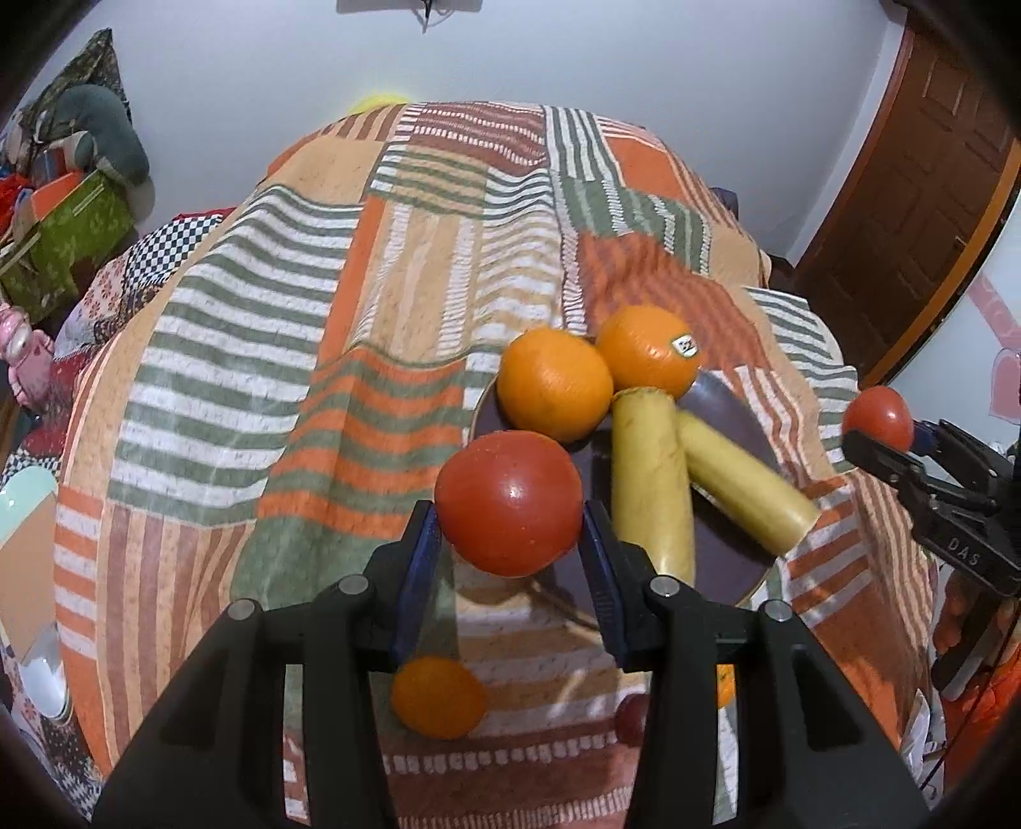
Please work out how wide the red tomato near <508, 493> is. It measures about 1.6 inches.
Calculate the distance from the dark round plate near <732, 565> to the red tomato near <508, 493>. Looks like 6.1 inches.
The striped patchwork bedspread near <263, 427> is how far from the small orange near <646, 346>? I'd say 9.0 inches.
